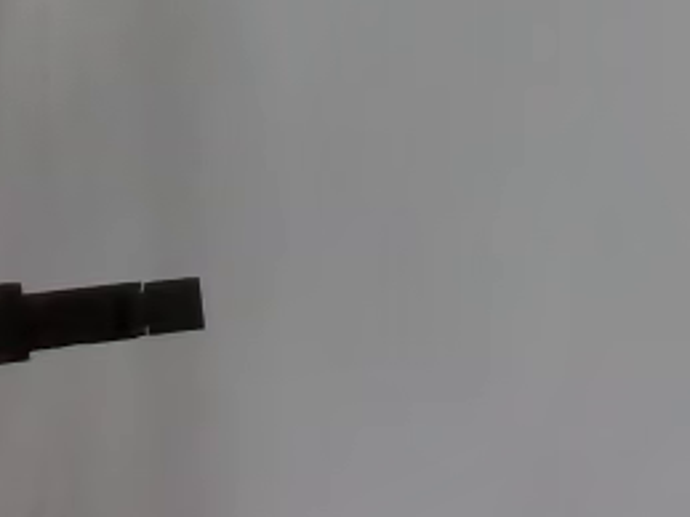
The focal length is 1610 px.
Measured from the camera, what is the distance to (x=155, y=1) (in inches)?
22.71

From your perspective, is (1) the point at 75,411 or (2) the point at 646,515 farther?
(1) the point at 75,411

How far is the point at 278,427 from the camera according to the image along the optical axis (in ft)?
1.658

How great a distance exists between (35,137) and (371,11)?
0.561ft

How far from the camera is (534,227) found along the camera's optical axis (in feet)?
1.452

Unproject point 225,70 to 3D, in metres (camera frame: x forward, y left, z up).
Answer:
(0.545, 0.039, 0.063)

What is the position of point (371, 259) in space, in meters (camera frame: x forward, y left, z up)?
(0.486, -0.008, 0.000)

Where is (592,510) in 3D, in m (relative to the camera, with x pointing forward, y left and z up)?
(0.417, -0.064, -0.066)

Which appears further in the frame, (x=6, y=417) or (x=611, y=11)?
(x=6, y=417)

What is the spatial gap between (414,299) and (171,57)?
148 millimetres

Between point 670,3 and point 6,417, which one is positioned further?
point 6,417

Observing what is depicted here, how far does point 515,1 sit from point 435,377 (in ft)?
0.361

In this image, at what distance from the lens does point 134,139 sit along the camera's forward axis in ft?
1.888

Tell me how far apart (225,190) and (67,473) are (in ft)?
0.386

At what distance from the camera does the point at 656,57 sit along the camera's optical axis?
42.0 cm

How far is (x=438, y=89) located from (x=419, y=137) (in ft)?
0.050

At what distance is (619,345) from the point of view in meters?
0.417

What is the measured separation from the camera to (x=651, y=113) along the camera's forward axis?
1.375 ft

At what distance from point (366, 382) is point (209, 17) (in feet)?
0.489

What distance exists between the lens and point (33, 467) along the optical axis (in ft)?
1.939

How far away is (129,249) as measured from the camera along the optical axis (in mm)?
569
